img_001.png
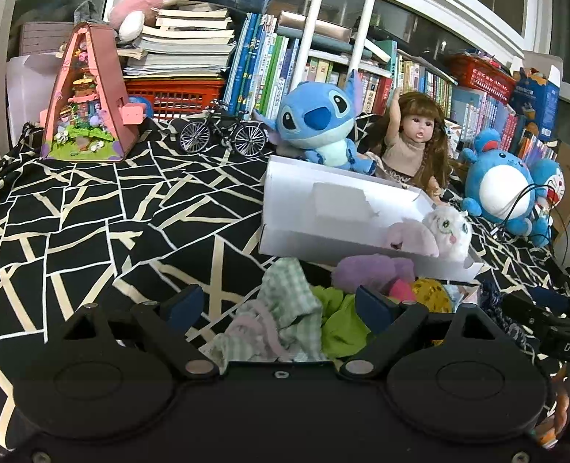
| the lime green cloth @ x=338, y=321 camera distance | 16.5cm |
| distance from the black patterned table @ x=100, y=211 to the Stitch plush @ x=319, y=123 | 36.7cm |
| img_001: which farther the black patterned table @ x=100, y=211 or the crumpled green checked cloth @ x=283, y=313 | the black patterned table |
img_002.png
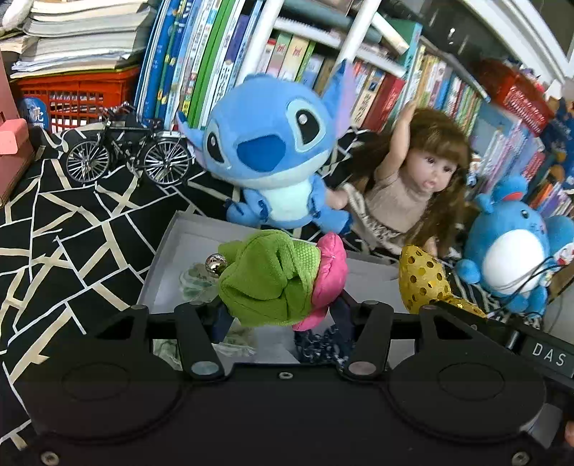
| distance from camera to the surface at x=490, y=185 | 46.4cm |
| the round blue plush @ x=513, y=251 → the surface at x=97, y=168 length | 67.0cm |
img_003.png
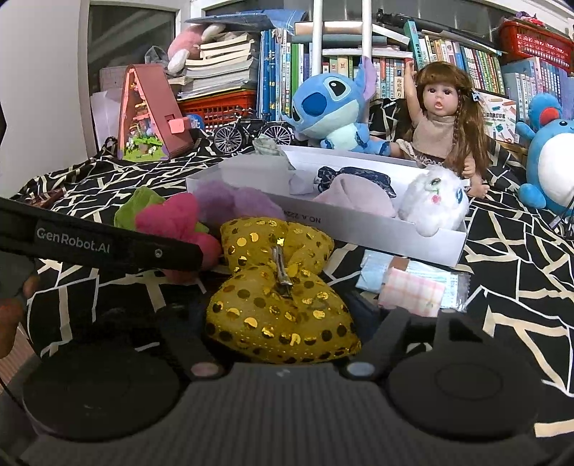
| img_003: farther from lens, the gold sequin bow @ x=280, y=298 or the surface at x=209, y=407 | the gold sequin bow @ x=280, y=298 |
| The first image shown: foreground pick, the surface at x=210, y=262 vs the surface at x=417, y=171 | the surface at x=210, y=262 |
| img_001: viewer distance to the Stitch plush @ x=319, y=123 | 44.3cm |
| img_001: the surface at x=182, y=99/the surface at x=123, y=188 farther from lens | the surface at x=182, y=99 |
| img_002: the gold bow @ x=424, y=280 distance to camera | 18.0cm |
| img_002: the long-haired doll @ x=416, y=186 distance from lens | 33.0cm |
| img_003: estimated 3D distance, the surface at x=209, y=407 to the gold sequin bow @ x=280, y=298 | 8.3cm |
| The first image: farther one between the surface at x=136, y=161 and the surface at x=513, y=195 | the surface at x=513, y=195 |
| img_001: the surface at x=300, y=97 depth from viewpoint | 43.9cm |
